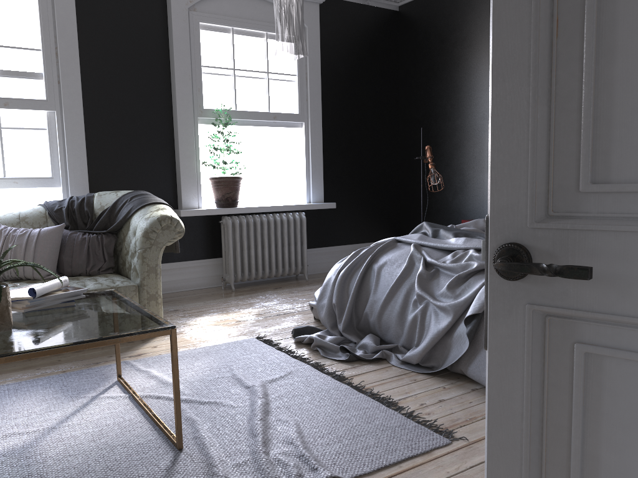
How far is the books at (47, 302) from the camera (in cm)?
281.5
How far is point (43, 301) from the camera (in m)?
2.797
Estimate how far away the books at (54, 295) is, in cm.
280.8
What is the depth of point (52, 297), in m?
2.800
